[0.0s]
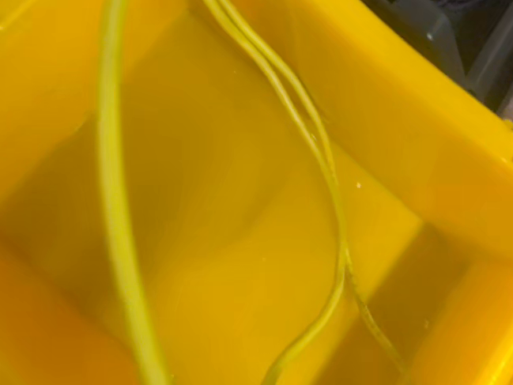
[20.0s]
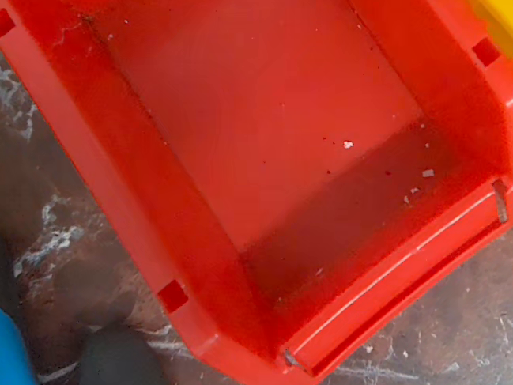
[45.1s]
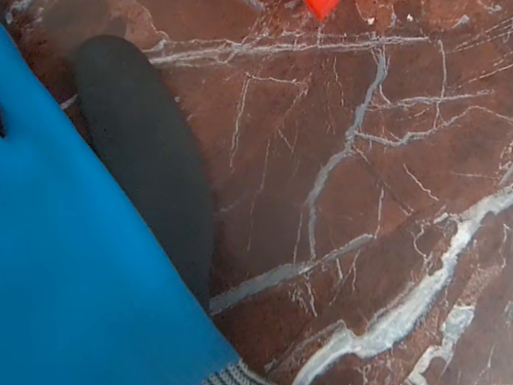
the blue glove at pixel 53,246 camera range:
191mm.
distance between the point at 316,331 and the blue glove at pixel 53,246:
95mm.
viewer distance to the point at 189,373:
165mm.
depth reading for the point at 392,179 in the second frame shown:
226mm.
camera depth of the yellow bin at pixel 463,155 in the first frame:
138mm.
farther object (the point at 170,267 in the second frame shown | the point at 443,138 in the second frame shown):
The point at 443,138 in the second frame shown.
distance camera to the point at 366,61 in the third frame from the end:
135mm.
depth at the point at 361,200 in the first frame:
202mm.
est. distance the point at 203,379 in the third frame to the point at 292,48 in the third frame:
117mm.
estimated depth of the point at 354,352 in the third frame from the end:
196mm.
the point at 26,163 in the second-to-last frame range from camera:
244mm.
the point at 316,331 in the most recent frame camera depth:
202mm.
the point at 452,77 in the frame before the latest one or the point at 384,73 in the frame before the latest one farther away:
The point at 384,73 in the frame before the latest one.
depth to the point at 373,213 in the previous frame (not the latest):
227mm.
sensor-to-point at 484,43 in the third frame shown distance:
194mm.
